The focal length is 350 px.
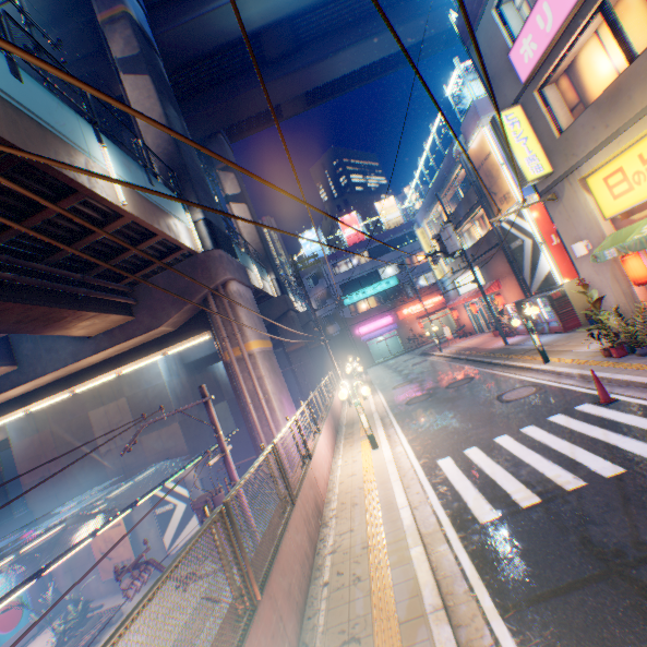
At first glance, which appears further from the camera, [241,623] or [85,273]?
[85,273]

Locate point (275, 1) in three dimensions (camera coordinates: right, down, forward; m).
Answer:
(-2.91, -19.51, 20.65)

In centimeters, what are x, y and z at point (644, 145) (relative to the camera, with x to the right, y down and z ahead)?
(749, -415, 798)

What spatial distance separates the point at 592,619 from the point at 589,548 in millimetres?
1099

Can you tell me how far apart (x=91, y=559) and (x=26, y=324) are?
72.7 ft

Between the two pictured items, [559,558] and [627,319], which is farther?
[627,319]

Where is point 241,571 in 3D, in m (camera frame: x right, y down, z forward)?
(-0.92, 2.79, 4.02)

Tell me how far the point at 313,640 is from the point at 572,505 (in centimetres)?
432

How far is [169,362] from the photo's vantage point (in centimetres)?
2645

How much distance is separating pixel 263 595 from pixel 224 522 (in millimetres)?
1142

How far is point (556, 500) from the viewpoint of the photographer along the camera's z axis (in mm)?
5794

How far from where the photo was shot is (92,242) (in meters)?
10.6

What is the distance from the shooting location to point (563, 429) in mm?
8058

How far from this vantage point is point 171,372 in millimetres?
26213

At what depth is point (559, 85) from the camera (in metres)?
10.1

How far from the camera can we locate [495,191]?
18.9 meters

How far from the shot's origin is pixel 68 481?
2511cm

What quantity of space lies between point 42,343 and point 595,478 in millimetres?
18797

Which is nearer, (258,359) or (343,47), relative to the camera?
(258,359)

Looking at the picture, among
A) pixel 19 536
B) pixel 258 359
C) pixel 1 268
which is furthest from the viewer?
pixel 19 536

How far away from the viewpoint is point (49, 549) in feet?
76.7

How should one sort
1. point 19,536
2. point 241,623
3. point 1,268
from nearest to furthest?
point 241,623
point 1,268
point 19,536

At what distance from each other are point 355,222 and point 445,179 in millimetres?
24890
